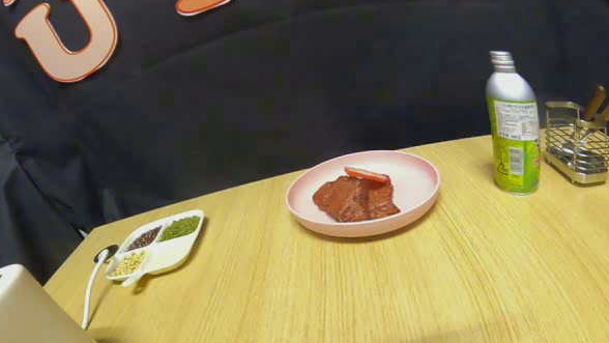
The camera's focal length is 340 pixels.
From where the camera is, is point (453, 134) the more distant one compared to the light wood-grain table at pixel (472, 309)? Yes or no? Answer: Yes
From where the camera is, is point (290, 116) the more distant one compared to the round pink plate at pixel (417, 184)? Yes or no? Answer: Yes
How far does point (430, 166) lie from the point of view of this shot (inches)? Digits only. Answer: 18.5
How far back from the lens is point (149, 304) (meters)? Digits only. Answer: 0.355
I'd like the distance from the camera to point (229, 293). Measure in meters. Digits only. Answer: 0.345
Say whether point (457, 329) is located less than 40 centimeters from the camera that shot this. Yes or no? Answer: Yes
